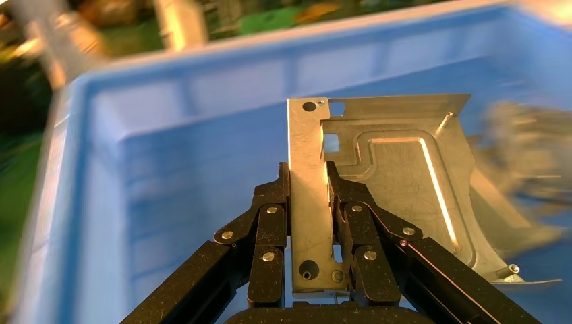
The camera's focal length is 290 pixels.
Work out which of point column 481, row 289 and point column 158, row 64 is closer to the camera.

point column 481, row 289

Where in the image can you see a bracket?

column 378, row 183

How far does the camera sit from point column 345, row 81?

about 0.347 m

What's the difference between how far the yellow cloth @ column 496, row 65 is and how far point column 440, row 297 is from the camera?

can't see any yellow cloth

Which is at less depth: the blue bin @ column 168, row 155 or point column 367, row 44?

the blue bin @ column 168, row 155

